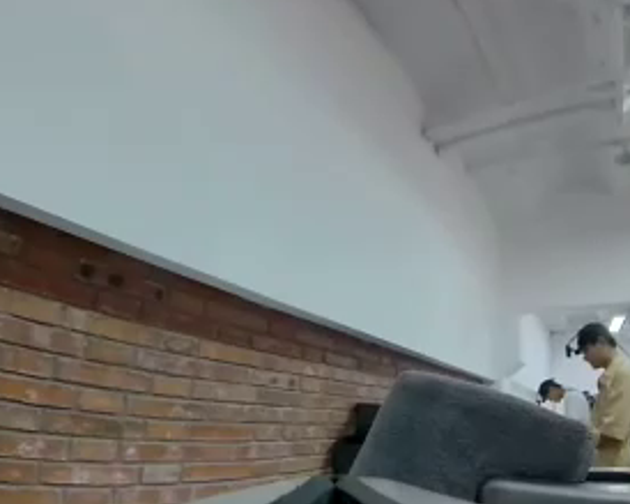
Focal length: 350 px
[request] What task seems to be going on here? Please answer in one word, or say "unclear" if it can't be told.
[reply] Unclear
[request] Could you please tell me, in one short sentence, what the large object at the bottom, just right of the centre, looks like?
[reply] It is a grey, soft-looking object with a fuzzy surface and rounded corners.
[request] please estimate depth for the point at [341, 120]
Answer in a sentence.
[reply] The distance between the lens and the point at [341, 120] is 1.45 metres.
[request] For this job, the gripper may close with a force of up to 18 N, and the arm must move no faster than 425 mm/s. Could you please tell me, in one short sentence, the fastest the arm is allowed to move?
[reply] The arm may move at up to 425 mm/s.
[request] The point at [483, 37] closer than 4 metres to the lens?
[reply] Yep.
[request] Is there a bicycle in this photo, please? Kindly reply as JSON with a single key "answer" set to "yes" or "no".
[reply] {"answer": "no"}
[request] How far off is the point at [518, 70] from whoever took this picture? Answer in a sentence.
[reply] The point at [518, 70] sits 2.04 metres from the camera.
[request] is the point at [479, 431] nearer to camera compared to the point at [440, 97]
[reply] Yep.
